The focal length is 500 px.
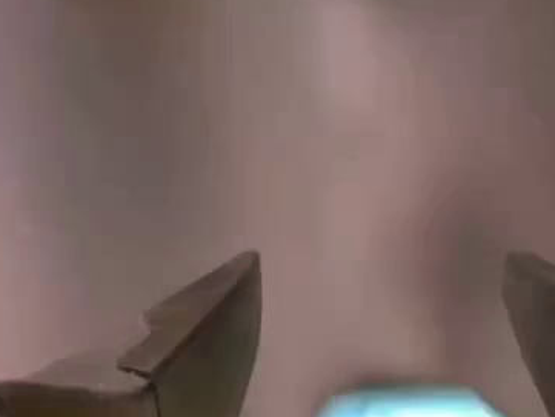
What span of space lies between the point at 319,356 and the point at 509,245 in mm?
136

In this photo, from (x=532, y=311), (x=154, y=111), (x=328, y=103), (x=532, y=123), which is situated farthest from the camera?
(x=154, y=111)

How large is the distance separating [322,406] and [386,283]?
0.09m

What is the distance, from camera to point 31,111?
1.294 ft

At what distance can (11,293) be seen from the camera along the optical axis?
1.285 feet

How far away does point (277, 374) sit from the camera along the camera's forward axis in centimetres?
32.4

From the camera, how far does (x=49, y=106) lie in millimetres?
389

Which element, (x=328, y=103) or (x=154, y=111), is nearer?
(x=328, y=103)

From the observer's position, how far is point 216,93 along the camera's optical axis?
0.35 meters

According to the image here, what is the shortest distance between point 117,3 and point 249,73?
0.12 meters

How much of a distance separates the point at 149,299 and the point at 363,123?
0.615ft

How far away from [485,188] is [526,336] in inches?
8.45

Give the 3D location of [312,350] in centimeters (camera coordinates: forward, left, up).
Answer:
(31.7, -2.3, -9.0)

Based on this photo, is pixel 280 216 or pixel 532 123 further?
pixel 280 216

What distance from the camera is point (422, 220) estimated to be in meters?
0.30

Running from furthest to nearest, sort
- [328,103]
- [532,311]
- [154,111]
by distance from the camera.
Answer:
[154,111]
[328,103]
[532,311]

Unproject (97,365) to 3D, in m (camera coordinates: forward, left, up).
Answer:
(0.066, 0.022, -0.020)

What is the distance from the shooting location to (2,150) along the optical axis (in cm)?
40.1

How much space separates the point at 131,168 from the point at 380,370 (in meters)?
0.22

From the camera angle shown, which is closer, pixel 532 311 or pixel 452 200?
pixel 532 311

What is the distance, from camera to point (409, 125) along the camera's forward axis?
30.3 centimetres

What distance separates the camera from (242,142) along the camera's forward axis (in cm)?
33.9

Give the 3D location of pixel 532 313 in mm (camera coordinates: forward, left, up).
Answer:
(88, -47, -19)
